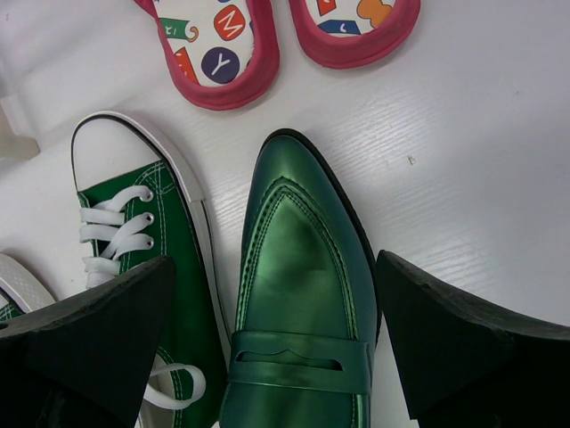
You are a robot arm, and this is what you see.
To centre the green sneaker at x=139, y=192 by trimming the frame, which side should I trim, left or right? right
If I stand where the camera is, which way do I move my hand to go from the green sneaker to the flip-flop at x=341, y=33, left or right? right
